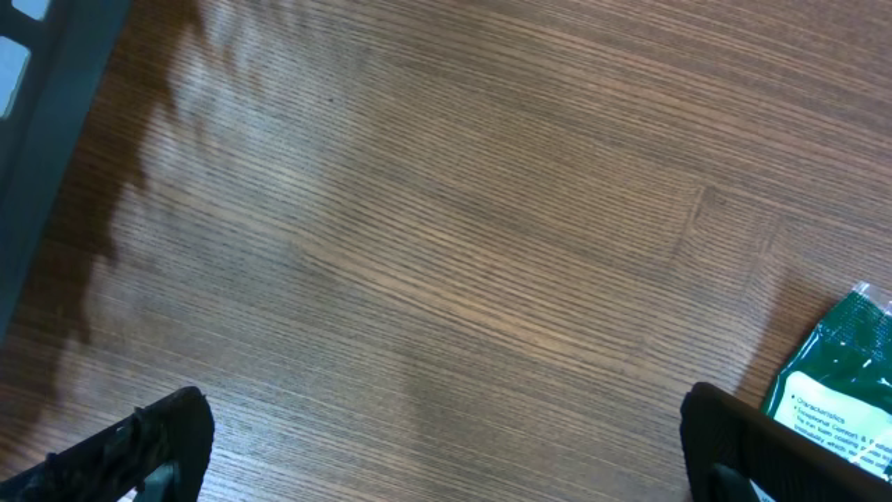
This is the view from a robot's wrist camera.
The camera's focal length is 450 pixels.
Q1. Robot, how far are your fingertips from the green packet?
A: 111 mm
B: 59 mm
C: 211 mm
D: 401 mm
A1. C

